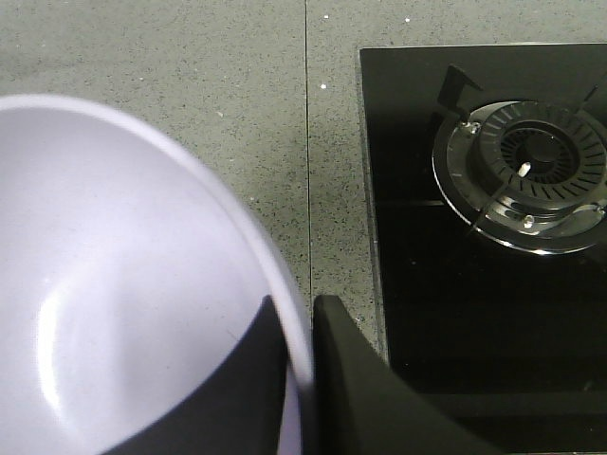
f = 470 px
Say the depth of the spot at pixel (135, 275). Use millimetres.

149 millimeters.

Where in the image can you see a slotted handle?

I can't find the slotted handle in this picture.

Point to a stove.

(493, 237)

